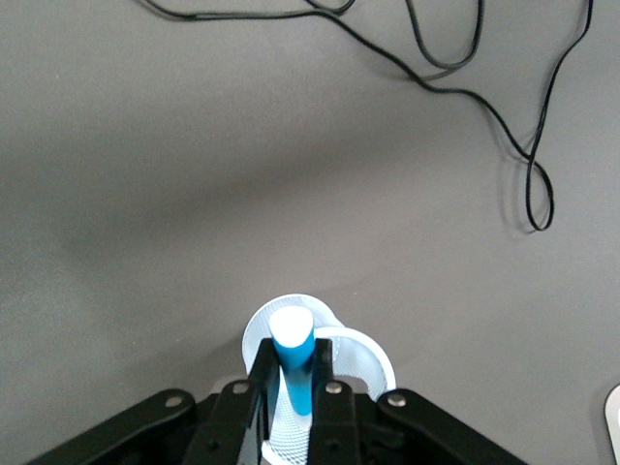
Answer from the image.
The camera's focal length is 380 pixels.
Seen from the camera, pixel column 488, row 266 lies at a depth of 0.362 m.
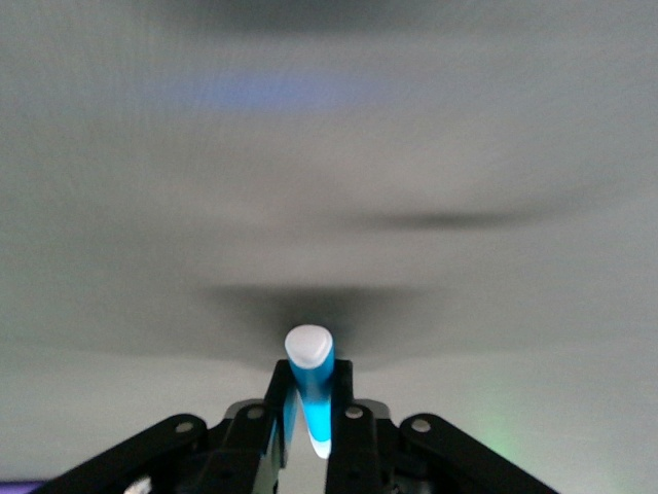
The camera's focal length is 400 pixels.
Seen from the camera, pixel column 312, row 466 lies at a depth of 0.288 m.
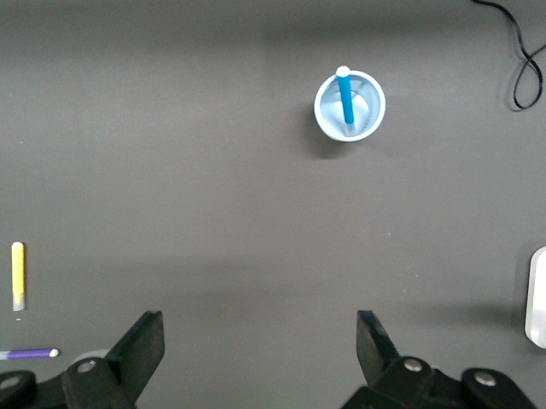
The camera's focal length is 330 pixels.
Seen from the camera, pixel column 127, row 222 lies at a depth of 0.585 m.
